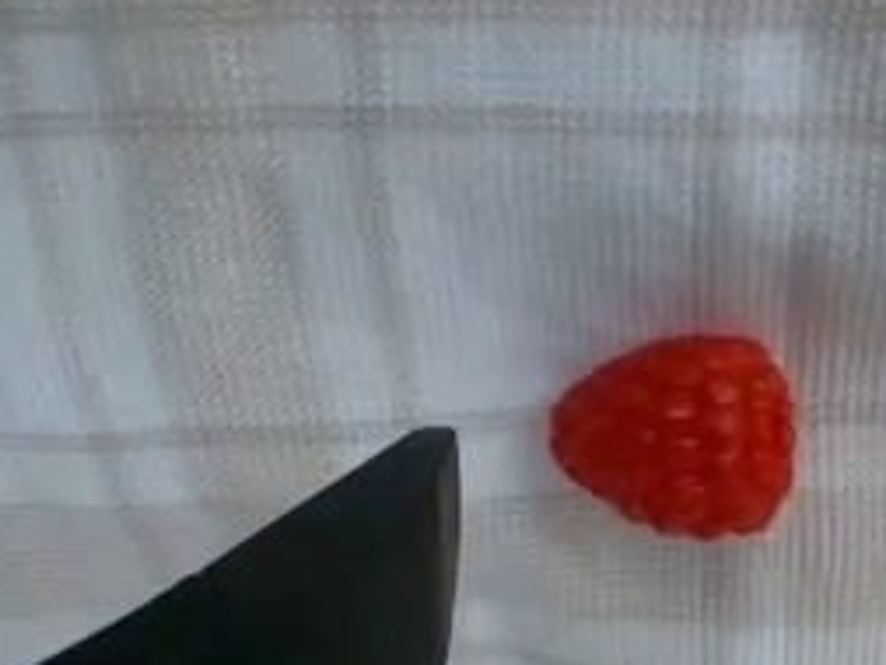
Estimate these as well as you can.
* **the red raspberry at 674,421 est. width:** 2.8 cm
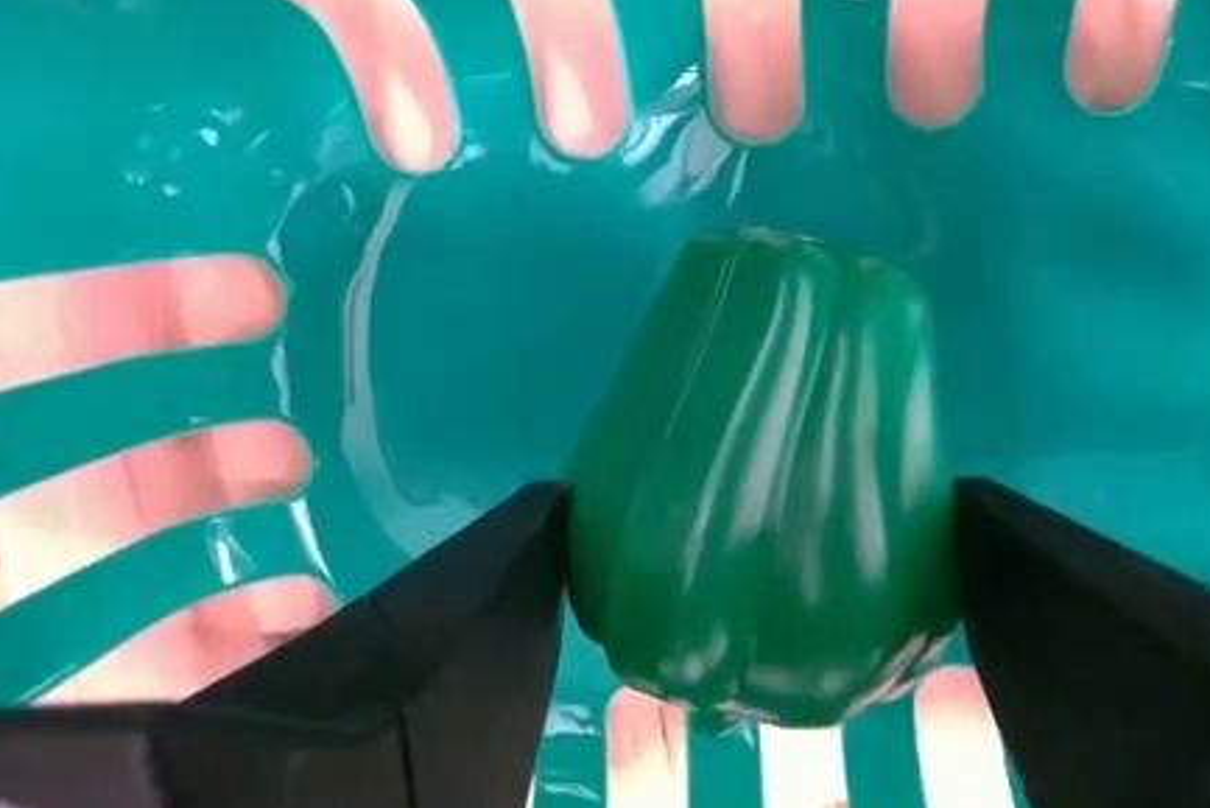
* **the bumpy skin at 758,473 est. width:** 4.1 cm
